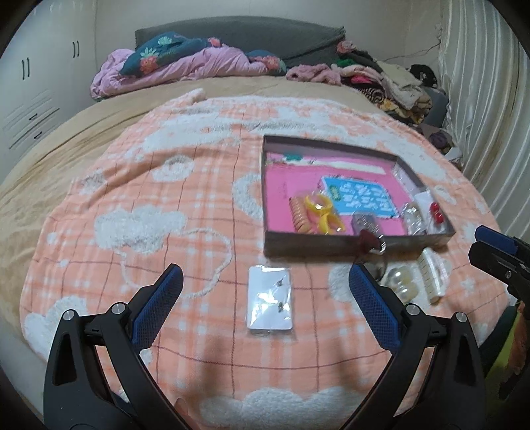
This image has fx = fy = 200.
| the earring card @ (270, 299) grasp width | 4.0 cm. |
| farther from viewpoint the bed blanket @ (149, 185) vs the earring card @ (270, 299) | The bed blanket. |
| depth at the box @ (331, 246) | 20.9 cm. |
